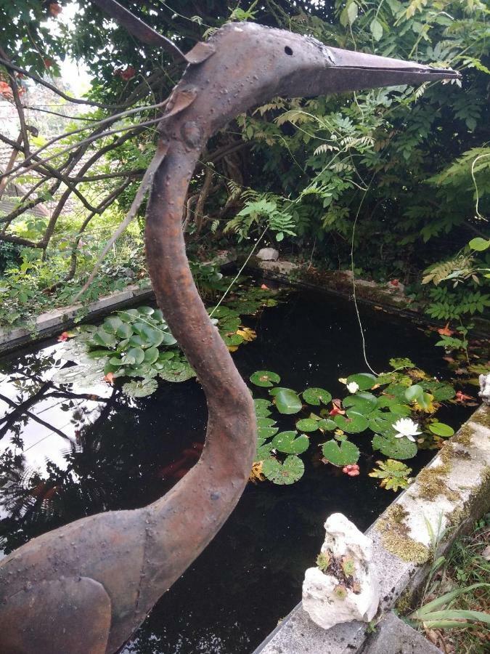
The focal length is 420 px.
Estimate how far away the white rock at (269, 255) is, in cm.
496.9
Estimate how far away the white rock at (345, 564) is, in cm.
133.4
